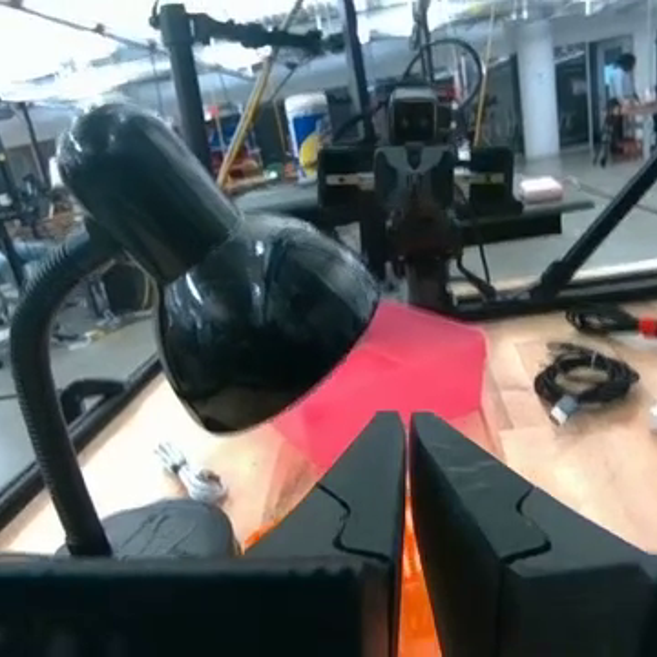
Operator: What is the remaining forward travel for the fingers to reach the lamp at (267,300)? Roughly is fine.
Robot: 0.18 metres
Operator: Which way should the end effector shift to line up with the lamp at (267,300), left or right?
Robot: left
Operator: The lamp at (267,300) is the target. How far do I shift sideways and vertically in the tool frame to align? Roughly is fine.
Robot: 0.05 metres left and 0.03 metres down
